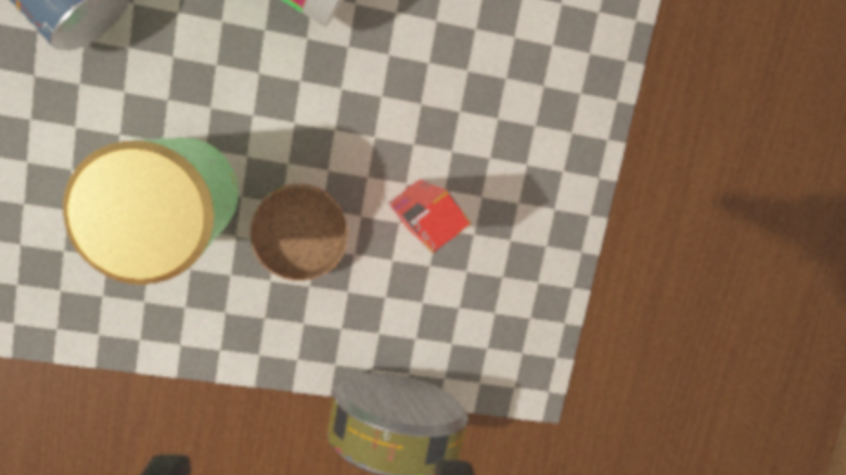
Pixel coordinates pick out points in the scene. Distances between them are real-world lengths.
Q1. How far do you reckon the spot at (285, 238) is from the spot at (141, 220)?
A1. 14 centimetres

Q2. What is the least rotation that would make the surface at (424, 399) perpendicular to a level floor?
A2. 0°

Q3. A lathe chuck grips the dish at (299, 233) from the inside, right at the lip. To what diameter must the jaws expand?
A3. 6 centimetres

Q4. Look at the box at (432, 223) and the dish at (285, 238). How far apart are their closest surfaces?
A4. 3 centimetres

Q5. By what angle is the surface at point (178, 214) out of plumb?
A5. 90°

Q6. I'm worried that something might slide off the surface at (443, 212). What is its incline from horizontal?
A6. 1°

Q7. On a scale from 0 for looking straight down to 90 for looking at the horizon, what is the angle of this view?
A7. 14°

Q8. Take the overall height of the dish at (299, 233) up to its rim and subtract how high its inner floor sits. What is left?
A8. 2 centimetres

